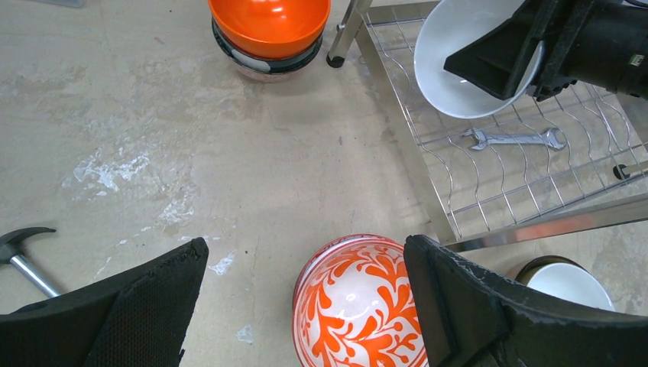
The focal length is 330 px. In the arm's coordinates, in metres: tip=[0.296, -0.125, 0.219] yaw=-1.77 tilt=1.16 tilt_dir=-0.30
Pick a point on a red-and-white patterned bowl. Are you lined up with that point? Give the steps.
Red-and-white patterned bowl: pixel (356, 329)
Spot straight below the gripper: (274, 271)
Gap right in the picture ~ 0.066 m
Gap up in the picture ~ -0.050 m
Picture right, in the arm's axes = (cos(yaw), sin(yaw)) = (cos(-1.77), sin(-1.77)) = (-0.198, -0.980)
Picture up, in the arm's axes = (-sin(yaw), cos(yaw)) = (0.980, -0.198)
Move = gap right * picture right + gap up * picture up = 0.066 * (-0.198, -0.980) + (-0.050) * (0.980, -0.198) = (-0.062, -0.055) m
Target = tip + move = (0.296, -0.125) + (-0.062, -0.055) = (0.234, -0.180) m
Length of the move = sqrt((-0.062)**2 + (-0.055)**2) = 0.083 m
Lined up (within 0.02 m)? 0.083 >= 0.02, so no
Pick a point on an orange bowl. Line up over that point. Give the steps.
Orange bowl: pixel (273, 28)
Spot straight below the gripper: (274, 271)
Gap right in the picture ~ -0.020 m
Gap up in the picture ~ 0.229 m
Picture right, in the arm's axes = (cos(yaw), sin(yaw)) = (cos(-1.77), sin(-1.77)) = (-0.198, -0.980)
Picture up, in the arm's axes = (-sin(yaw), cos(yaw)) = (0.980, -0.198)
Move = gap right * picture right + gap up * picture up = -0.020 * (-0.198, -0.980) + 0.229 * (0.980, -0.198) = (0.228, -0.026) m
Target = tip + move = (0.296, -0.125) + (0.228, -0.026) = (0.524, -0.151) m
Length of the move = sqrt(0.228**2 + (-0.026)**2) = 0.229 m
Lined up before moving (within 0.02 m)? 0.229 >= 0.02, so no
